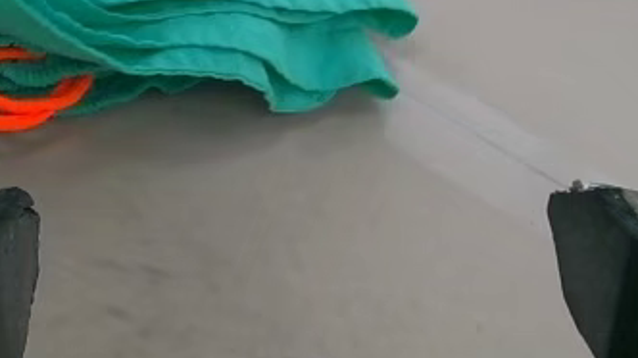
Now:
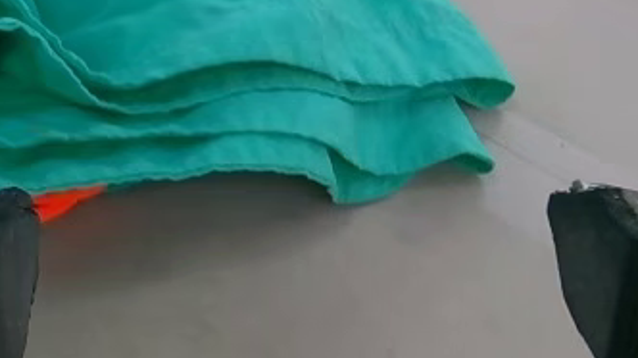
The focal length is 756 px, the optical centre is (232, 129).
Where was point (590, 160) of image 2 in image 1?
[468, 95]
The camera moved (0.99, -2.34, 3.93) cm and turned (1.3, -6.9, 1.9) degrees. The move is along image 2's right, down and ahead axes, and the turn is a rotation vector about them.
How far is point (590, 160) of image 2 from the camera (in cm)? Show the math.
In image 1: (468, 95)
Lens distortion: small
Corrected for the turn = (468, 95) rotated by (-1.3, 6.9, -1.9) degrees = (571, 101)
Parallax in y = 101 - 160 = -59 px
Pixels from centre = 101 - 129 = -28 px
Depth = (focal length * move down - pixels from centre * move ahead) / parallax = (756 * (-2.34) - (-28) * 3.93) / (-59) = (-1769.04 - (-110.04)) / (-59) = -1659 / (-59) = 28.1 cm
